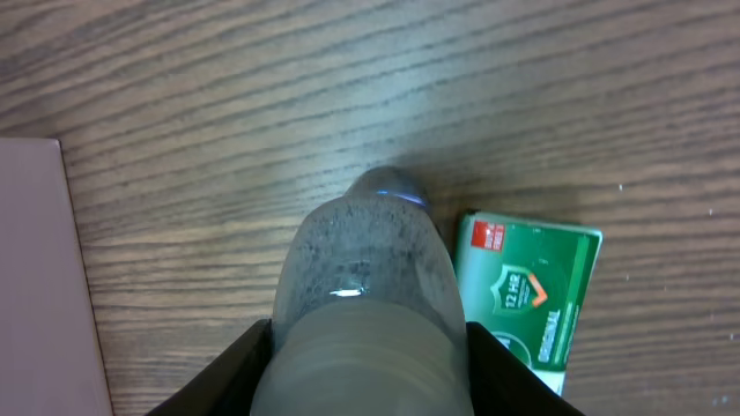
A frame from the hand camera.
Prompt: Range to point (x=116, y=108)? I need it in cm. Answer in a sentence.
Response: The distance from the camera to point (x=116, y=108) is 19.0 cm.

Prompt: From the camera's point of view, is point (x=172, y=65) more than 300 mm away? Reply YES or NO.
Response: NO

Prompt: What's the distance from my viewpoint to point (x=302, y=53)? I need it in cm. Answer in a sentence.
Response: The depth of point (x=302, y=53) is 17.6 cm.

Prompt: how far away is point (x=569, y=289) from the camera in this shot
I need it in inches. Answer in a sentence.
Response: In camera coordinates, point (x=569, y=289) has a depth of 6.0 in.

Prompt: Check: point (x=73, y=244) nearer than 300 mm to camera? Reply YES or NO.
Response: YES

